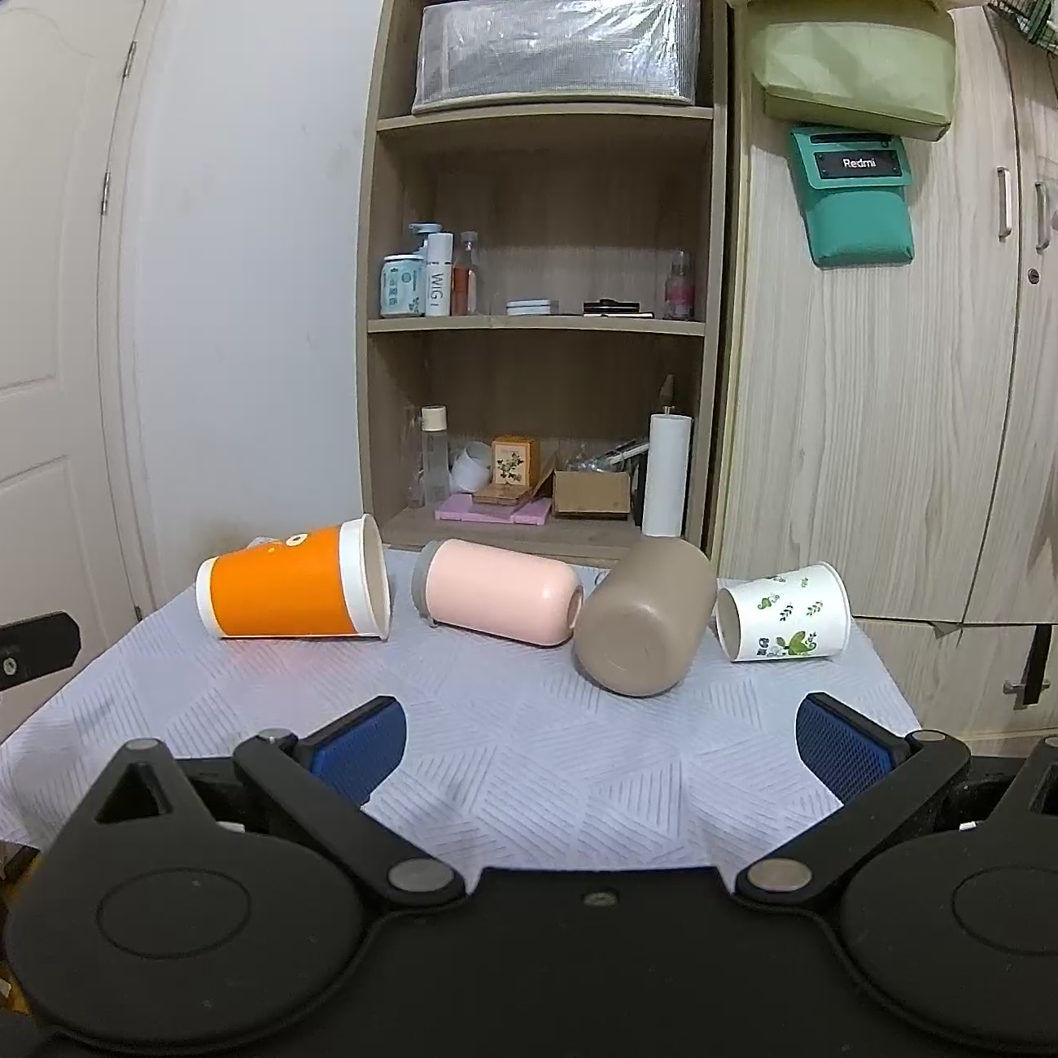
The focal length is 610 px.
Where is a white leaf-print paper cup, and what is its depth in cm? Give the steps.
Location: (784, 625)
Opposite edges: (775, 575), (791, 659)
Size in the image = √((791 - 775)² + (659 - 575)²) = 86 px
True size ≈ 6.0 cm
Distance = focal length × true size / size in the image = 610 × 6.0 / 86 = 42.6 cm
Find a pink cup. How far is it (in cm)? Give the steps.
Location: (499, 592)
Opposite edges: (486, 635), (505, 549)
Size in the image = √((505 - 486)² + (635 - 549)²) = 88 px
True size ≈ 6.2 cm
Distance = focal length × true size / size in the image = 610 × 6.2 / 88 = 43.0 cm
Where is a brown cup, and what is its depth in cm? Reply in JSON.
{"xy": [644, 617], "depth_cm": 34.9}
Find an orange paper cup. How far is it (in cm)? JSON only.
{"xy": [294, 584], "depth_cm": 37.4}
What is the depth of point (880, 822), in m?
0.064
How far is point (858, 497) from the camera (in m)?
0.730
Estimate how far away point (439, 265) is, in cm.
76.7
